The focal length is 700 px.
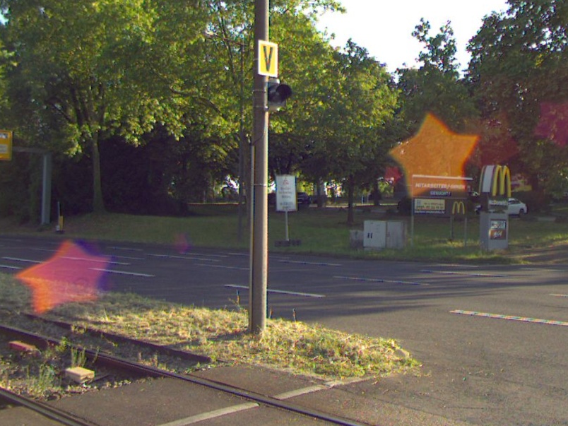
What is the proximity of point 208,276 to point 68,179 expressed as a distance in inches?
1656

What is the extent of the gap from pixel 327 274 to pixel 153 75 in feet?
73.9

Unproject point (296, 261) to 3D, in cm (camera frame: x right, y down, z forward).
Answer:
(40, 149, 2213)

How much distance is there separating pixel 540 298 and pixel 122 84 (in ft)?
92.3

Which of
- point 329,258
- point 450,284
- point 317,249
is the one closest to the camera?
point 450,284

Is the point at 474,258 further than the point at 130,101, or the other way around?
the point at 130,101

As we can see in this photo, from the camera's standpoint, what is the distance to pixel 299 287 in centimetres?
1467

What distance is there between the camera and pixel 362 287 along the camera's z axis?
581 inches

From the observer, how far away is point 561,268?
20319mm

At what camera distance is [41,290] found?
11.8m

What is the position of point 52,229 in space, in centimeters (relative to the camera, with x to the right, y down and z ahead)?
(-1502, 103, 4528)

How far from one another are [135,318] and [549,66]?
28544 mm

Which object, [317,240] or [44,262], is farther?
[317,240]

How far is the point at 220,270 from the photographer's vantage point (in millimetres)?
18401

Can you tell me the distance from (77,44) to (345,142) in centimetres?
1890

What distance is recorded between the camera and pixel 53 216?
5297cm

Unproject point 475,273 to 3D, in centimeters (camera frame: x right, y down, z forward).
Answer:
(514, 157, 1866)

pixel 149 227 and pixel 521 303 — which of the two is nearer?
pixel 521 303

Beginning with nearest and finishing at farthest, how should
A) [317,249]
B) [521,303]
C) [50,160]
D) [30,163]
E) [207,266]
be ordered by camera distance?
[521,303]
[207,266]
[317,249]
[50,160]
[30,163]

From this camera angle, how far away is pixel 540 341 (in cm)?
872

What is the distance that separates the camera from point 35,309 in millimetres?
10509

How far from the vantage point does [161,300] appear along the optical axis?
36.2 ft

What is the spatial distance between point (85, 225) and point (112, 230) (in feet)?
17.9
